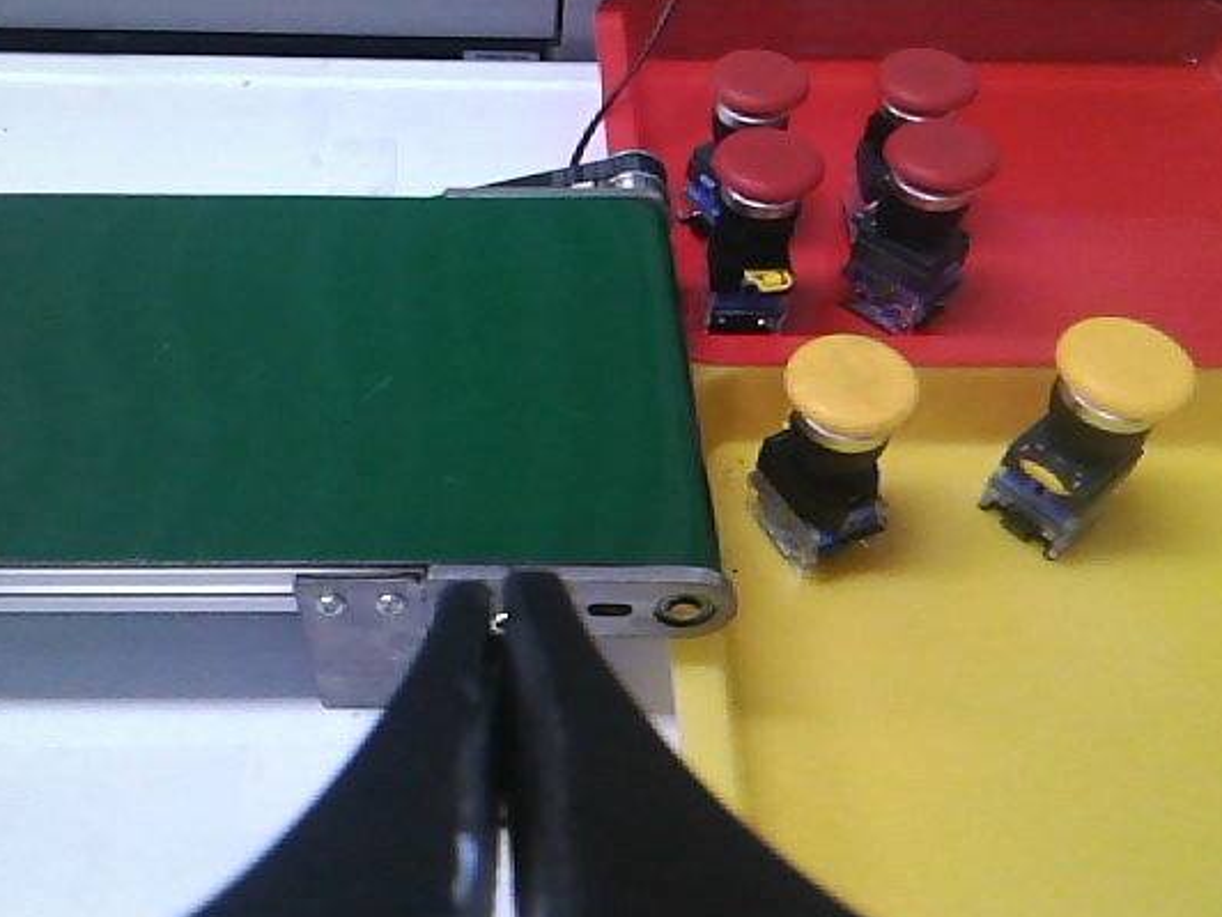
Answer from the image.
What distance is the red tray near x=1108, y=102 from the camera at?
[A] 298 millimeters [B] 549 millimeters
B

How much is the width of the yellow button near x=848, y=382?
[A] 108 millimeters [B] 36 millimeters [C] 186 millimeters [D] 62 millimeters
B

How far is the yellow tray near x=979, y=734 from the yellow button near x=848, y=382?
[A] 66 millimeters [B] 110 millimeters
B

